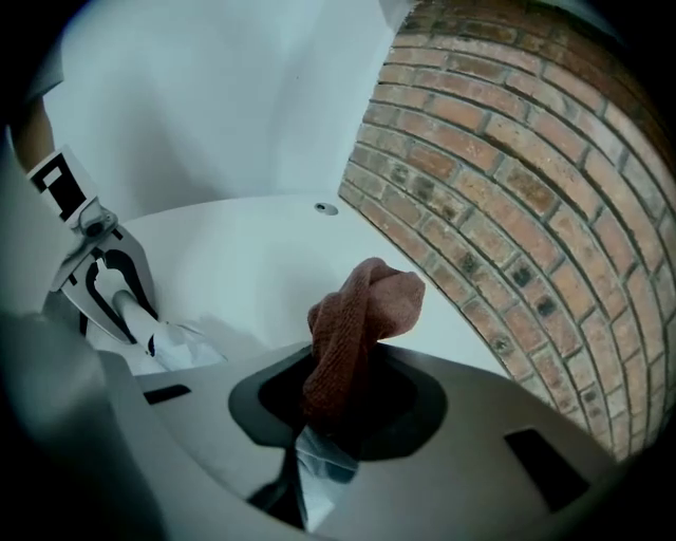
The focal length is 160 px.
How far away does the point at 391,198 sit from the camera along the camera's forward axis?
0.373 metres

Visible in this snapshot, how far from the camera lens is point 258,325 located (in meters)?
0.180

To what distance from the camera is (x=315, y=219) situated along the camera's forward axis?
0.379m

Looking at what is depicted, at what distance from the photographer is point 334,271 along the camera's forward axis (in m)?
0.283

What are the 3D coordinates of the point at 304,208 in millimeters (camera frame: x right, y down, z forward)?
(-88, -147, 399)

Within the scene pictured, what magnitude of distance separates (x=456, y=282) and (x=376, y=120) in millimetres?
446

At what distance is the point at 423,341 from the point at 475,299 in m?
0.162

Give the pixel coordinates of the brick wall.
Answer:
[506, 211]

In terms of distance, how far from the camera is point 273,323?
0.619 ft

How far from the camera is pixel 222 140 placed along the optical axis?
0.259m

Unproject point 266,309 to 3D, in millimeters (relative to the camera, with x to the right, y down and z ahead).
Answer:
(-96, 59, 199)

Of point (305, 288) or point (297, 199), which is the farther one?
point (297, 199)

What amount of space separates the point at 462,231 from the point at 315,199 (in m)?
0.388

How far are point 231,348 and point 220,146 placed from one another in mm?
414

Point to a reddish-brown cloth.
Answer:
(354, 333)

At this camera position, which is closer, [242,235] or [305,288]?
[305,288]

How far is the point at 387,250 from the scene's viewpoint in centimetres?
37.6

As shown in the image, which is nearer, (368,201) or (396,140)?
(396,140)

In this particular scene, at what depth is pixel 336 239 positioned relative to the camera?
0.348m
